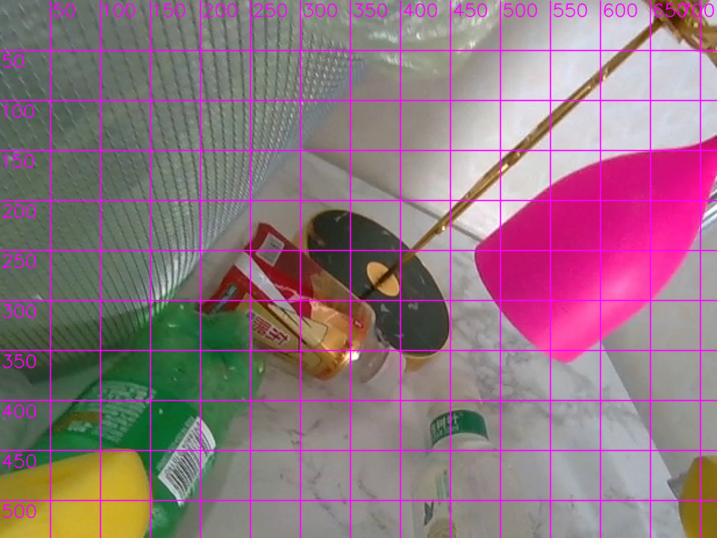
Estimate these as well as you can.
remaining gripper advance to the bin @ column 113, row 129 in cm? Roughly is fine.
7 cm
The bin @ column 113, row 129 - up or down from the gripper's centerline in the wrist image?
up
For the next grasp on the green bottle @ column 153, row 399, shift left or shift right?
left
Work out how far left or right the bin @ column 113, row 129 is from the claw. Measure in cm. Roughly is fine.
left 8 cm
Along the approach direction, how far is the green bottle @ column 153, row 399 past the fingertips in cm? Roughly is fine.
9 cm
